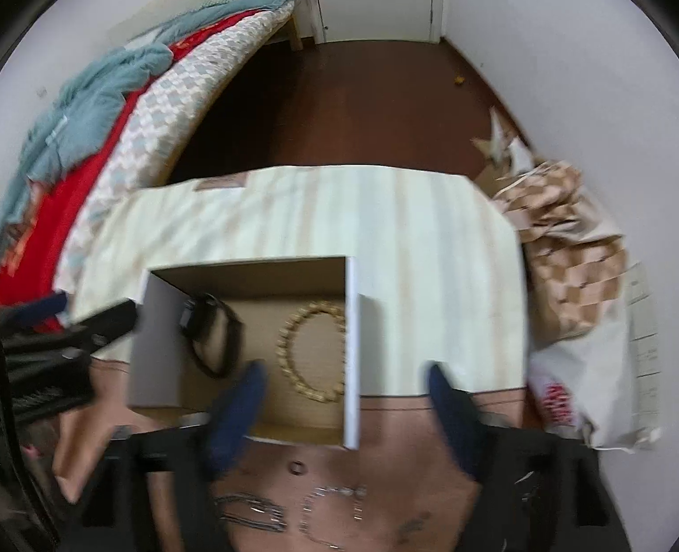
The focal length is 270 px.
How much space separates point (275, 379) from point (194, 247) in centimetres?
16.9

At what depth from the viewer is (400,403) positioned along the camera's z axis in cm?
19.9

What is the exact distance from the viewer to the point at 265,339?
230mm

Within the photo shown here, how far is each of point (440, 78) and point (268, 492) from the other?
1731 millimetres

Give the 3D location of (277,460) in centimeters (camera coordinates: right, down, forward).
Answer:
(-5.3, 15.4, 18.8)

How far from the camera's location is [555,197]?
41.7 centimetres

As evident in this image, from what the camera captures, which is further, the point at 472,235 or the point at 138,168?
the point at 138,168

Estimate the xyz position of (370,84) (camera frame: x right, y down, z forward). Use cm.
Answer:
(15.5, -99.1, 114.8)

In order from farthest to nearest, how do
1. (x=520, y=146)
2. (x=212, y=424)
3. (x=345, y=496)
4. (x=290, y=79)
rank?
(x=290, y=79)
(x=520, y=146)
(x=345, y=496)
(x=212, y=424)

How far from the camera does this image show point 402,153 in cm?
91.7

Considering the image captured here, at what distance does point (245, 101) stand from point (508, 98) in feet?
4.279

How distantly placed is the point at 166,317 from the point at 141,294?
0.123ft

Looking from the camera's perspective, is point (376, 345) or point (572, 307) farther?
point (572, 307)

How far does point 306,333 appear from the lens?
0.227m

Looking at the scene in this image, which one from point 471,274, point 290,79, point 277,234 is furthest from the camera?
point 290,79

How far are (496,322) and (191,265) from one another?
0.261 meters

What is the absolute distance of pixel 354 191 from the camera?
0.926 ft

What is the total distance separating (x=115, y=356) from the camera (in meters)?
0.227

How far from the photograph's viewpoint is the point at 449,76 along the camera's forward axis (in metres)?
1.161

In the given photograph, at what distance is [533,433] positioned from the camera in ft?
0.193

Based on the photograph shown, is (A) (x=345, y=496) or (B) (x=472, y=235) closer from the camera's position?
(A) (x=345, y=496)

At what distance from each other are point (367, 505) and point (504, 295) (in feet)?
0.727

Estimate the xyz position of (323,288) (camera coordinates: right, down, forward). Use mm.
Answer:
(-13, 10, 222)
